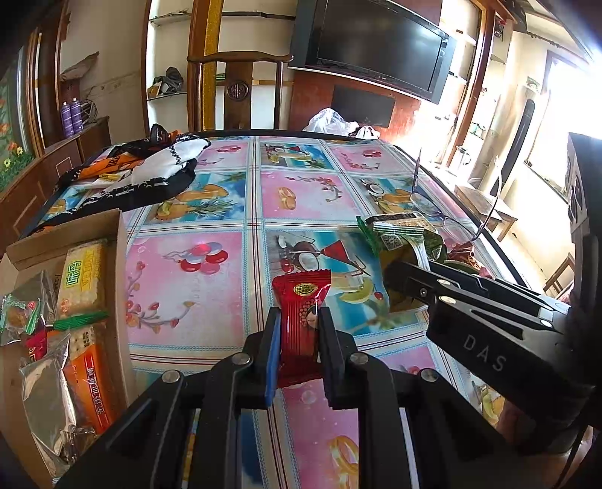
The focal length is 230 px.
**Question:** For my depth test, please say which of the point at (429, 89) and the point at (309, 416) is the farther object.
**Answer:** My answer is the point at (429, 89).

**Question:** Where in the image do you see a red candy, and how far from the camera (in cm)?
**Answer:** (301, 320), 11.3 centimeters

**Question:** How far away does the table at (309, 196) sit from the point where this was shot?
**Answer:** Depth: 30.5 centimeters.

